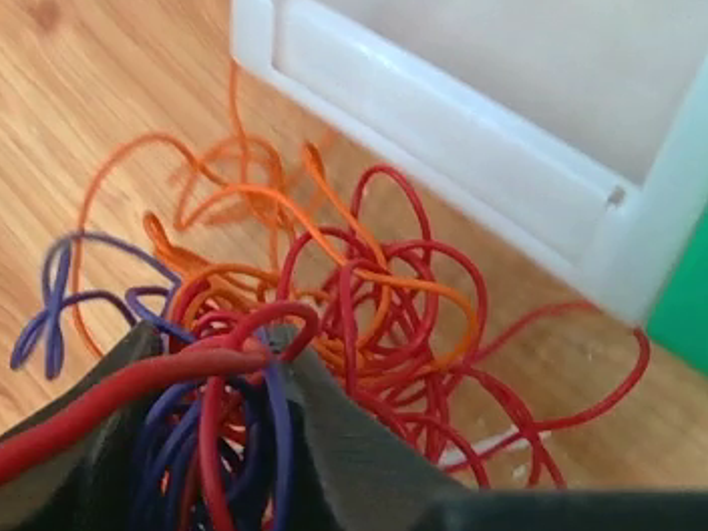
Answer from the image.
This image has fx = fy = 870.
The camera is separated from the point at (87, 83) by 11.1 inches.
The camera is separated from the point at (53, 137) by 11.1 inches.
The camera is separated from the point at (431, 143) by 7.5 inches.
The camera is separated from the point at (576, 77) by 8.7 inches.
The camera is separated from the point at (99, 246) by 10.4 inches.
